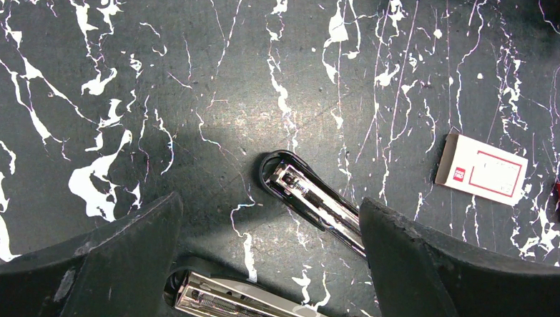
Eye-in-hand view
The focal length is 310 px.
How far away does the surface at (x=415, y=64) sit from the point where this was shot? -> Estimated at 229 mm.
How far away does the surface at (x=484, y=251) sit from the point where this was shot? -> Estimated at 84 mm.
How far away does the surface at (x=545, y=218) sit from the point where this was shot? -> Estimated at 265 mm.
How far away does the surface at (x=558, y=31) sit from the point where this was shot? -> Estimated at 258 mm.
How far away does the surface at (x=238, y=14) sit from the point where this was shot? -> Estimated at 198 mm.
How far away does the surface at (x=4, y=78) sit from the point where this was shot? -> Estimated at 170 mm.
